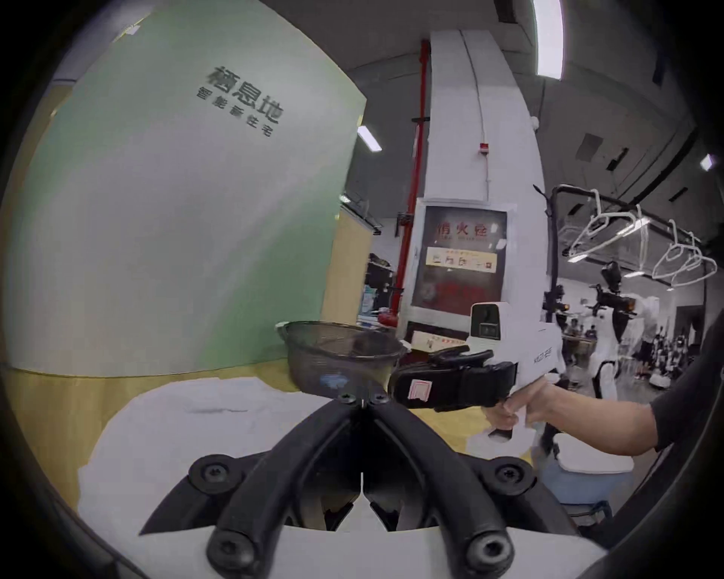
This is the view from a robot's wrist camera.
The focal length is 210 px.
distant one of the spot at pixel <198, 343>, the spot at pixel <439, 326>: spot at pixel <439, 326>
distant one of the spot at pixel <543, 201>, the spot at pixel <191, 269>: spot at pixel <543, 201>
distant one of the spot at pixel <245, 363>, the spot at pixel <414, 335>: spot at pixel <414, 335>
the spot at pixel <512, 242> z distance from camera (cm): 109.3
spatial distance the spot at pixel <245, 363> to the spot at pixel <439, 326> (cm): 109.0
